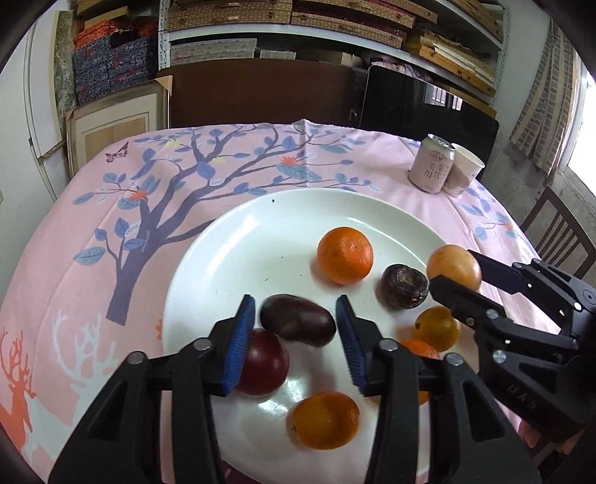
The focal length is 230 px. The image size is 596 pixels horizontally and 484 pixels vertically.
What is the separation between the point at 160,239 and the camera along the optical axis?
20.4cm

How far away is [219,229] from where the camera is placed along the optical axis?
17.4 centimetres

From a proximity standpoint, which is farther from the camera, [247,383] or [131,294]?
[131,294]

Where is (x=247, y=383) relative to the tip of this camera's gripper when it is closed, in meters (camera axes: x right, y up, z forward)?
(-0.024, -0.036, -0.030)

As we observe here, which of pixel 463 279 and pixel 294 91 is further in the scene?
pixel 294 91

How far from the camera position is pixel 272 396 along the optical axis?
0.121 m

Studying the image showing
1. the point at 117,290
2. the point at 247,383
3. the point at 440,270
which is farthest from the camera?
the point at 117,290

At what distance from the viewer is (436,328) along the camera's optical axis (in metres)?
0.132

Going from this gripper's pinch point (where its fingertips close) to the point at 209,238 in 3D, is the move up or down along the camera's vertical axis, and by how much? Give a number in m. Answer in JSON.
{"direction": "up", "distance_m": 0.040}

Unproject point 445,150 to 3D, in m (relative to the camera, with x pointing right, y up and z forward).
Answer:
(0.236, 0.148, 0.280)

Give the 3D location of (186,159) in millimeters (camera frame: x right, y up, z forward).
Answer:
(-169, 133, 312)

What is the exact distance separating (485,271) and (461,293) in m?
0.048

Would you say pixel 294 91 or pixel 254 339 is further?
pixel 294 91

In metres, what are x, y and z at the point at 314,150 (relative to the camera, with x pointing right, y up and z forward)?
(0.033, 0.159, 0.363)

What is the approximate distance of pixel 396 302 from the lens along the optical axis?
0.535ft

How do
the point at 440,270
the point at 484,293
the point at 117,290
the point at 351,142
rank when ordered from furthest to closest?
1. the point at 351,142
2. the point at 484,293
3. the point at 117,290
4. the point at 440,270

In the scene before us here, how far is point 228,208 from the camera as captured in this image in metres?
0.242

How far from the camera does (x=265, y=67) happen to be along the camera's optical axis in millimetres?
751

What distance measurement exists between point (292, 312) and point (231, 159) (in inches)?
11.55

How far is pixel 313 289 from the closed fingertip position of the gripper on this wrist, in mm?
52

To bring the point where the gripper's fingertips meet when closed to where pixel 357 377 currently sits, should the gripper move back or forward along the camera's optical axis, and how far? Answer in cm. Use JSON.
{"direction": "back", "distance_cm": 6.1}

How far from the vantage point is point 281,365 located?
111mm

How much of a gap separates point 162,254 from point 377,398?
0.215m

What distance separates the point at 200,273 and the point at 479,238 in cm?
36.5

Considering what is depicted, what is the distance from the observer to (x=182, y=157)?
31.6 cm

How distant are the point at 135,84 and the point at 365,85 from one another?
1.075 m

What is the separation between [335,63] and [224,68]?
1.646ft
